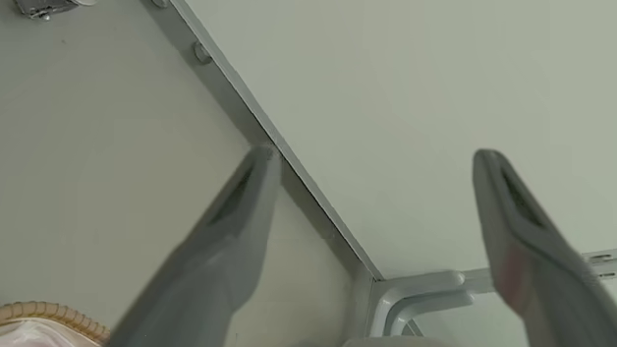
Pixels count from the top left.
Q: Which is closest to the camera between the spot at pixel x=59, y=206 and the spot at pixel x=171, y=223?
A: spot at pixel x=59, y=206
Q: depth from camera for the spot at pixel x=56, y=299
In centimetres, please. Just the number.
A: 51
Q: Estimate the camera's range to the spot at pixel x=227, y=57. In centimetres, please. Just the number.
A: 68
